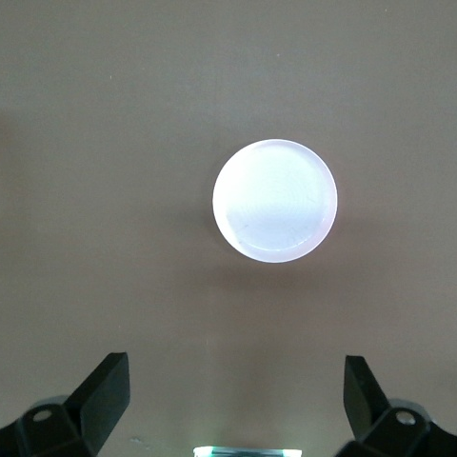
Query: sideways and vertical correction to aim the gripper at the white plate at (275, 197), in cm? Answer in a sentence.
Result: I'd say 3.2 centimetres right and 6.3 centimetres up.
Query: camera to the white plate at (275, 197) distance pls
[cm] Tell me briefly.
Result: Approximately 56.1 centimetres.
